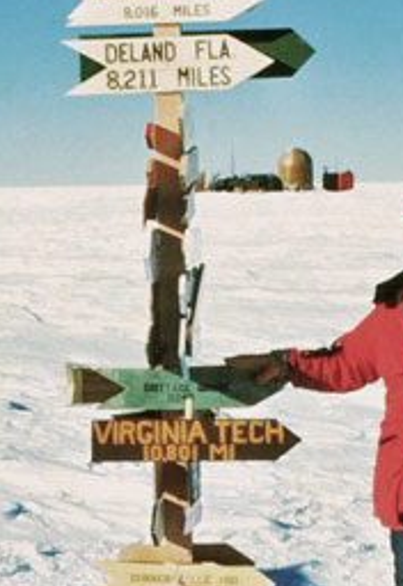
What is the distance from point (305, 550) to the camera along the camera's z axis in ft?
16.7

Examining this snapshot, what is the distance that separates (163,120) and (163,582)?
1441mm

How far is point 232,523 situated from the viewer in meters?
5.46

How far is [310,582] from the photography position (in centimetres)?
467

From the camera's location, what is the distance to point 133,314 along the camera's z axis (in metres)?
12.8

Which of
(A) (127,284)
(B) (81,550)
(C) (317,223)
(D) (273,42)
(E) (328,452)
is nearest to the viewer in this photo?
(D) (273,42)

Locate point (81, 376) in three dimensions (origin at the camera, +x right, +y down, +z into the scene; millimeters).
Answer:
(-362, 252, 3238)

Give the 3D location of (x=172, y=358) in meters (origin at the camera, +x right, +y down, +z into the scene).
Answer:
(-0.09, 0.20, 3.32)

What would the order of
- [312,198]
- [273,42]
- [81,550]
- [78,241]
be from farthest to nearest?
[312,198]
[78,241]
[81,550]
[273,42]

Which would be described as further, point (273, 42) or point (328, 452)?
point (328, 452)

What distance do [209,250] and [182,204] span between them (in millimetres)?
18505

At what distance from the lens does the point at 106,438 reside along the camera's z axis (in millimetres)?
3248

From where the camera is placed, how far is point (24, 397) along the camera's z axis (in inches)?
323

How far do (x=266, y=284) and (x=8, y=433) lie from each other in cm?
950

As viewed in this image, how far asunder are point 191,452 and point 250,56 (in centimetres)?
123

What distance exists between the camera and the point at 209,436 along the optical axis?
326 centimetres

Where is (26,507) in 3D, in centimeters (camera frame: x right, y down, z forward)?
(-90, 111, 556)

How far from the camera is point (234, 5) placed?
3.24 meters

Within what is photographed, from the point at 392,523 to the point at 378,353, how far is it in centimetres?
54

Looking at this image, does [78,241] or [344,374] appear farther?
[78,241]

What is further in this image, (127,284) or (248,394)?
(127,284)

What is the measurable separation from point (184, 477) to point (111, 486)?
2863mm

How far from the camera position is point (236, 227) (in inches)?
1164
